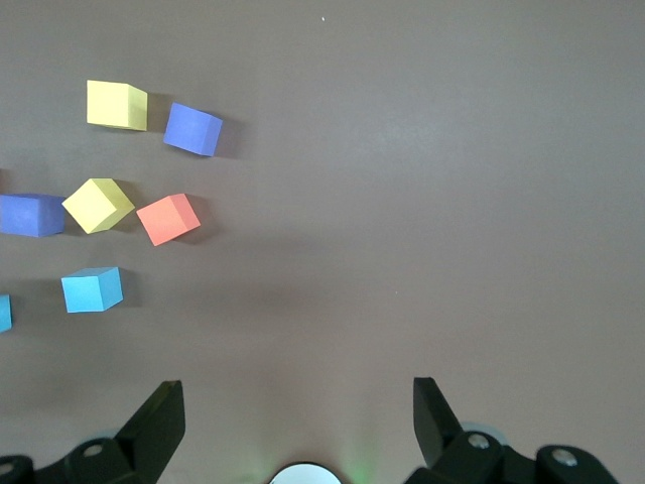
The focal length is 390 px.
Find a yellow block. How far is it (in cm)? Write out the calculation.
Location: (117, 105)
Opposite edges: (114, 127), (119, 82)
Size in the image = √((119 − 114)² + (127 − 82)²) = 45 px
True size ≈ 6.3 cm
Depth = focal length × true size ÷ size in the image = 390 × 6.3 ÷ 45 = 54.6 cm
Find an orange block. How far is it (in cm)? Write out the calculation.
Location: (168, 217)
Opposite edges: (145, 229), (191, 206)
Size in the image = √((191 − 145)² + (229 − 206)²) = 51 px
True size ≈ 7.8 cm
Depth = focal length × true size ÷ size in the image = 390 × 7.8 ÷ 51 = 59.6 cm
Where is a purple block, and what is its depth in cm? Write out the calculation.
Location: (27, 214)
Opposite edges: (32, 194), (32, 236)
Size in the image = 236 − 194 = 42 px
True size ≈ 6.5 cm
Depth = focal length × true size ÷ size in the image = 390 × 6.5 ÷ 42 = 60.4 cm
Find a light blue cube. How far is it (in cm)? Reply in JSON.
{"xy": [91, 289], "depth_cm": 60.8}
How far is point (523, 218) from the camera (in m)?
0.64
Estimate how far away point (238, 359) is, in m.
0.70
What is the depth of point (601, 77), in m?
0.60
